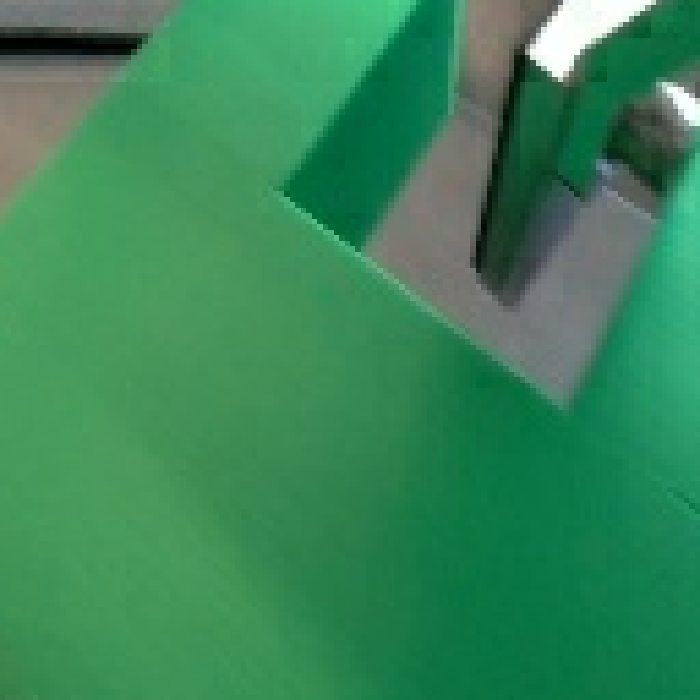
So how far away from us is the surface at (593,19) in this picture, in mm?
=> Approximately 108mm
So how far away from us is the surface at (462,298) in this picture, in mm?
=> Approximately 309mm
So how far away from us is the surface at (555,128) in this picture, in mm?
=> Approximately 115mm
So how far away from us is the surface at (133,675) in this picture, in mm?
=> Approximately 90mm
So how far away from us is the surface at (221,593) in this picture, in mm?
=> Approximately 93mm
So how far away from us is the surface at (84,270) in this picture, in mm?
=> Approximately 109mm
